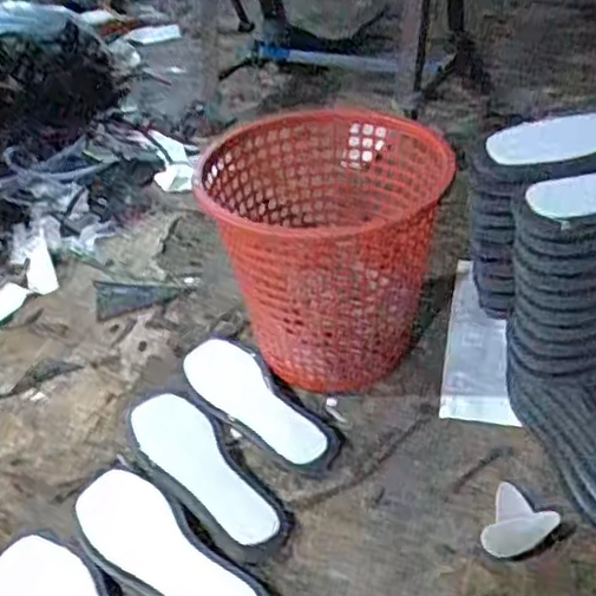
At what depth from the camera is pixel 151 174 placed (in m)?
1.317

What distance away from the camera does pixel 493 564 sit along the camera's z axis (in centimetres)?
64.5

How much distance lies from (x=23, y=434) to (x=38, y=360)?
0.120 m

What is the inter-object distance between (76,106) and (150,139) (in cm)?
21.3

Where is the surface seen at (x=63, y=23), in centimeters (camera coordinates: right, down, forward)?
(-49.6, -58.1, 157.4)

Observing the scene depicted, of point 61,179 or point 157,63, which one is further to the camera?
point 157,63

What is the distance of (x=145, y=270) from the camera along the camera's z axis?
3.557ft

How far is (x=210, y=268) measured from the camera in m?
1.073

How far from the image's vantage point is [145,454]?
761 millimetres

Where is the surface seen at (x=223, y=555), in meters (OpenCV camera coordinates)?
(-0.066, 0.227, 0.672)

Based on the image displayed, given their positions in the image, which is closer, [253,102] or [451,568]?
[451,568]

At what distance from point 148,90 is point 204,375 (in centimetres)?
103.8

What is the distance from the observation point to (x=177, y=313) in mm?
988

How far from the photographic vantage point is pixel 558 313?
0.588m

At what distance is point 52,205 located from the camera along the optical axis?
125.2 cm

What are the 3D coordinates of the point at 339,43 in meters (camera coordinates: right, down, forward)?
(0.111, -0.685, 1.986)

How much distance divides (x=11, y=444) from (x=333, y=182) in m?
0.468

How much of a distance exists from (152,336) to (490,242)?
0.479 metres

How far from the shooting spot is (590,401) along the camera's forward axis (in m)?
0.631

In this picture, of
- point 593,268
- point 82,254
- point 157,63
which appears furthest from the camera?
point 157,63

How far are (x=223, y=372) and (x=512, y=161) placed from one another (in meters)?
0.407

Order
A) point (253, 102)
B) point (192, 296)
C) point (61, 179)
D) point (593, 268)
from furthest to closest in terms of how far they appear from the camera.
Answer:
point (253, 102)
point (61, 179)
point (192, 296)
point (593, 268)

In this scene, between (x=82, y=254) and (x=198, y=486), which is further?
(x=82, y=254)
